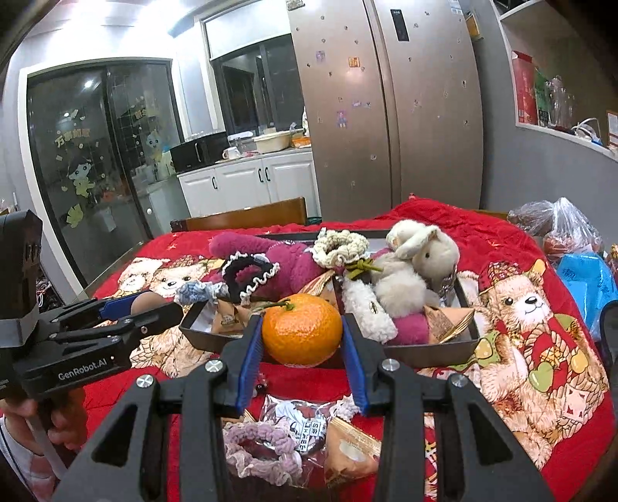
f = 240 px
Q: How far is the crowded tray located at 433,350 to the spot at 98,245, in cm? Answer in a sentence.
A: Measured in 3D, the distance from the crowded tray located at 433,350 to the spot at 98,245 is 196.6 centimeters.
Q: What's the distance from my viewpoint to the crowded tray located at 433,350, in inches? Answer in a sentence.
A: The estimated depth of the crowded tray located at 433,350 from the camera is 6.8 inches.
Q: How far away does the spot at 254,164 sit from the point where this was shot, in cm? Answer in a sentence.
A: From where the picture was taken, the spot at 254,164 is about 165.3 centimeters away.
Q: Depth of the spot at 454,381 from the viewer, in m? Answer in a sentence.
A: The camera sees the spot at 454,381 at a depth of 0.060 meters.
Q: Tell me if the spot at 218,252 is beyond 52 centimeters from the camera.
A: no
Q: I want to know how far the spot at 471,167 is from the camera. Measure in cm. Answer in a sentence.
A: The spot at 471,167 sits 89.5 centimeters from the camera.
